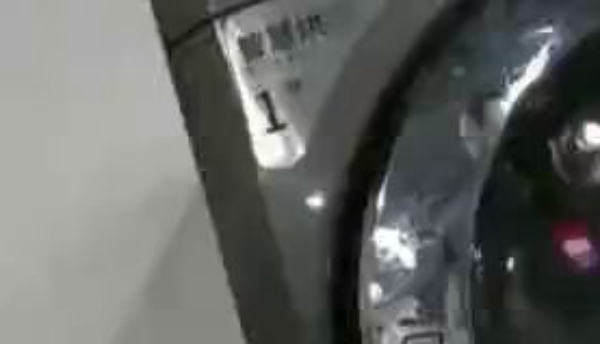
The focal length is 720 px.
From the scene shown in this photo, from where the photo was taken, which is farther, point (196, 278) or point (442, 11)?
point (196, 278)

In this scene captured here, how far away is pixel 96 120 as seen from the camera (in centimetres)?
112.9

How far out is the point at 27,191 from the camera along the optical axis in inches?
42.93

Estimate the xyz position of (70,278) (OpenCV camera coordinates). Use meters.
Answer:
(-0.352, 0.162, 1.054)

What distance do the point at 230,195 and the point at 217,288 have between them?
588mm

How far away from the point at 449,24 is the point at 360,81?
2.81 inches

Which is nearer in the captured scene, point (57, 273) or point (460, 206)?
point (460, 206)

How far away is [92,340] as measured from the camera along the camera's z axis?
102.8 centimetres

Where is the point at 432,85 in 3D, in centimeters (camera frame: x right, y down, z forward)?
(8.7, -5.7, 50.6)

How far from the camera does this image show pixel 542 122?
1.685ft

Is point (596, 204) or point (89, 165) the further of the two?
point (89, 165)

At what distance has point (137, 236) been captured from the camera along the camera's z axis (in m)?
1.078

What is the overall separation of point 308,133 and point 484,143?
11.6cm

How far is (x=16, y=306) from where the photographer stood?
1.037m

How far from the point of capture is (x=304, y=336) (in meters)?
0.483

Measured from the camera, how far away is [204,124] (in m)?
0.515

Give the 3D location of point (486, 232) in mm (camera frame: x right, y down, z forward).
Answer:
(123, 42, 498)

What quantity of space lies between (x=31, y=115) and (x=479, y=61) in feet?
2.728

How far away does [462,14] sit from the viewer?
51.9 cm

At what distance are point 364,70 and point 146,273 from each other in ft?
2.148

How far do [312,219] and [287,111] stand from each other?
7.7cm
